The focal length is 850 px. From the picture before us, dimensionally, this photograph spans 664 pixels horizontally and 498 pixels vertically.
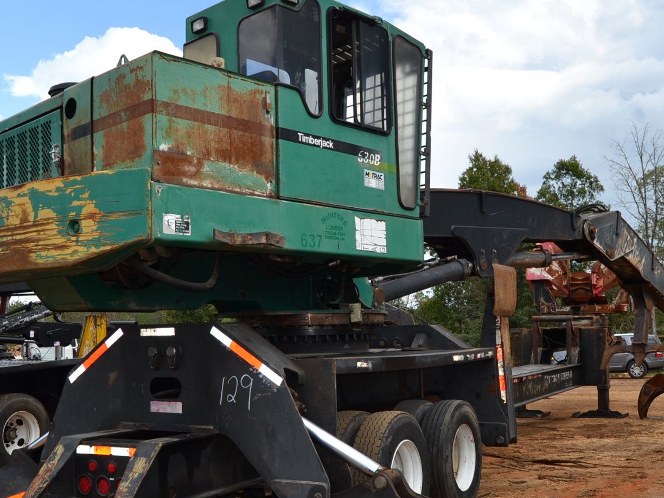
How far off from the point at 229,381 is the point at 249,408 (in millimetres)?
246

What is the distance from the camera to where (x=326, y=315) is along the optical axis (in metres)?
6.74

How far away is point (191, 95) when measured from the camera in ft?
16.9

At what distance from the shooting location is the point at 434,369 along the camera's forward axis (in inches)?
310

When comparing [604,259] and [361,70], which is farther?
[604,259]

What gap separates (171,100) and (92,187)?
2.29 feet

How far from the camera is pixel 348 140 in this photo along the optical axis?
6261 mm

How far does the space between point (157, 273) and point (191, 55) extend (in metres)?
2.62

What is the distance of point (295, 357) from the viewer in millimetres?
6000

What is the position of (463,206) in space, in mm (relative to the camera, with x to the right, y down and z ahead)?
(1382, -440, 9003)

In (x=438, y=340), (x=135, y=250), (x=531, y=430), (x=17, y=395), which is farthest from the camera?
(x=531, y=430)

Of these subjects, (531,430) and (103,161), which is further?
(531,430)

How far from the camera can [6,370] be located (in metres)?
9.29

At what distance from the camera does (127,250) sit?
4807mm

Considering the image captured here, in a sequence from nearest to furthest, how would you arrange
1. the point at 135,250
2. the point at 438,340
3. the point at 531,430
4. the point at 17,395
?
the point at 135,250
the point at 438,340
the point at 17,395
the point at 531,430

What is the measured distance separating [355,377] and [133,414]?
1658 millimetres

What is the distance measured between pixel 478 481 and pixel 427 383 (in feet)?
3.73

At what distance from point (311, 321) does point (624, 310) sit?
12383 mm

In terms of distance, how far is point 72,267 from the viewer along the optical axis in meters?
5.02

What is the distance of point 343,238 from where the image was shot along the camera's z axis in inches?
236

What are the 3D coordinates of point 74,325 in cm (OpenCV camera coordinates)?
(-390, 115, 1279)

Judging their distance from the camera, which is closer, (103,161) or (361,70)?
(103,161)

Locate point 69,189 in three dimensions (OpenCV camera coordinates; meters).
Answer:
(-1.54, -0.35, 5.01)
